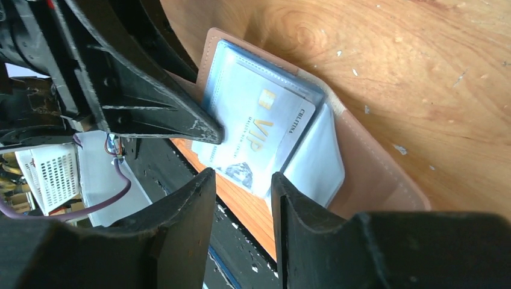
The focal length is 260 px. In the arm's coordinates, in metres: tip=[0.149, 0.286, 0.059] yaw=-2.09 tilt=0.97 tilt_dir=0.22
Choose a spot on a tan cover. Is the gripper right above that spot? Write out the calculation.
Tan cover: pixel (378, 189)
Spot straight below the gripper: (274, 163)
Gap right in the image ~ 0.061 m
Gap up in the image ~ -0.004 m
Image right, in the arm's axes = (cos(yaw), sin(yaw)) = (cos(-2.09), sin(-2.09)) = (-0.496, -0.868)
Image up, in the arm's axes = (-sin(yaw), cos(yaw)) = (0.868, -0.496)
Move = gap right * image right + gap up * image up = 0.061 * (-0.496, -0.868) + (-0.004) * (0.868, -0.496) = (-0.034, -0.051) m
Target = tip + move = (0.149, 0.286) + (-0.034, -0.051) = (0.115, 0.235) m
Length of the move = sqrt((-0.034)**2 + (-0.051)**2) = 0.061 m
Lined up (within 0.02 m)? 0.061 >= 0.02, so no
